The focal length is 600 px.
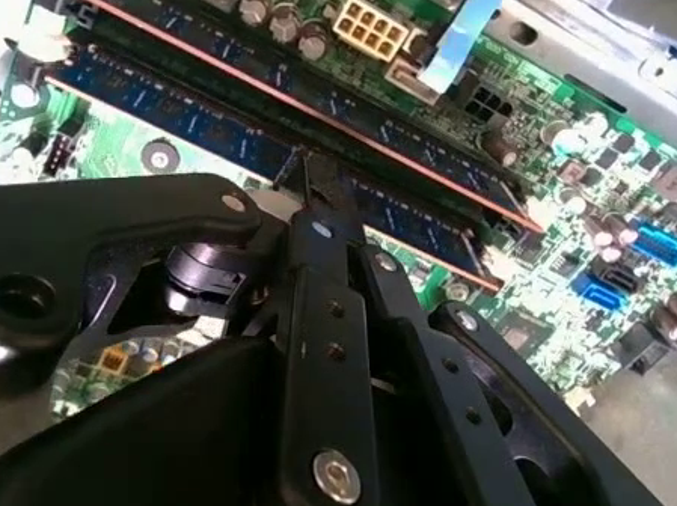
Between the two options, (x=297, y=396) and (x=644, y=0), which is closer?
(x=297, y=396)

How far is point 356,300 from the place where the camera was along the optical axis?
9.8 centimetres

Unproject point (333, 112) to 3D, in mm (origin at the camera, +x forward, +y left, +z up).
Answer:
(151, 1, 36)

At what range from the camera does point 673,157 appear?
198 mm

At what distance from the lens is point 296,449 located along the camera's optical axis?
0.064m

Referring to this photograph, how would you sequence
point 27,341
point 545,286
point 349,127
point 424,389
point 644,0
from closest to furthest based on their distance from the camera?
point 27,341
point 424,389
point 349,127
point 644,0
point 545,286

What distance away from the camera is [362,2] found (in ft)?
0.491

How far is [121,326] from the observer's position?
0.098m

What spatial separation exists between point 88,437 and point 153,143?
0.438ft

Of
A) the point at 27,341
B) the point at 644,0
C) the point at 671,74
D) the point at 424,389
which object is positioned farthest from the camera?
the point at 671,74

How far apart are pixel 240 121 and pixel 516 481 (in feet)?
0.397

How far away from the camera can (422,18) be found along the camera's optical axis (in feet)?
0.550

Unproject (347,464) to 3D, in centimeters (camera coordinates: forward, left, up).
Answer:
(6.6, -0.1, -2.3)

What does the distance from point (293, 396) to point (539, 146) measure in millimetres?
145

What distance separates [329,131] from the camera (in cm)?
17.6

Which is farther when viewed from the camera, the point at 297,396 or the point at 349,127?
the point at 349,127

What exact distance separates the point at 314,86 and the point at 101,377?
144 mm

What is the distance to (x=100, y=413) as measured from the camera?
64 mm

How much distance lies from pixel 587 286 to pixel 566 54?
0.080m

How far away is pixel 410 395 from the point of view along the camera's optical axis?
0.294 ft

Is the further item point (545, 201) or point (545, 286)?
point (545, 286)

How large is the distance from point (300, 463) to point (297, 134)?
127 millimetres

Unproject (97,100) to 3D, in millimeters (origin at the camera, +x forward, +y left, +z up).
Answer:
(139, 59, 37)
